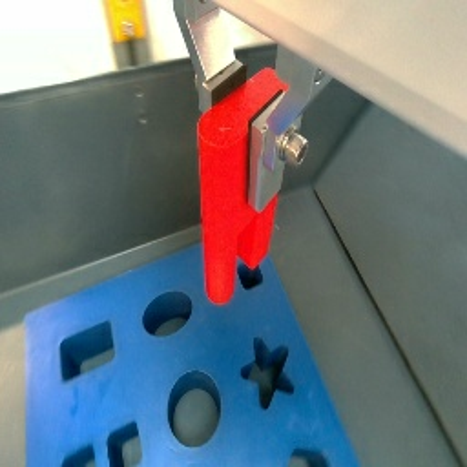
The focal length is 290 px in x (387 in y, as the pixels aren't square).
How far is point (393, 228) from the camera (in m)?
0.324
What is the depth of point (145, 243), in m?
0.349
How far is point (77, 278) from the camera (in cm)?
32.3
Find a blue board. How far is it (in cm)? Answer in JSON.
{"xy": [77, 415], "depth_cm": 21.7}
